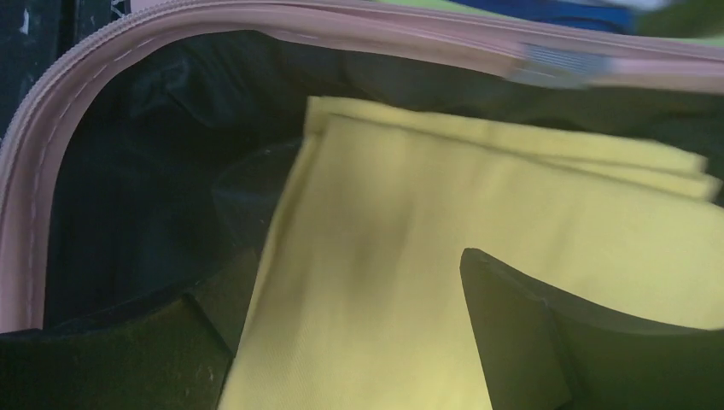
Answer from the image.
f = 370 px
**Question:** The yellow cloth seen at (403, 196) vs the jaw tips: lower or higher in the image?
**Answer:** higher

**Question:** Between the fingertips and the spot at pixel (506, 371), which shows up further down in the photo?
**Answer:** the spot at pixel (506, 371)

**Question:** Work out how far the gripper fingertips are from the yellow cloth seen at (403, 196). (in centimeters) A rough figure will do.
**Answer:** approx 5 centimeters

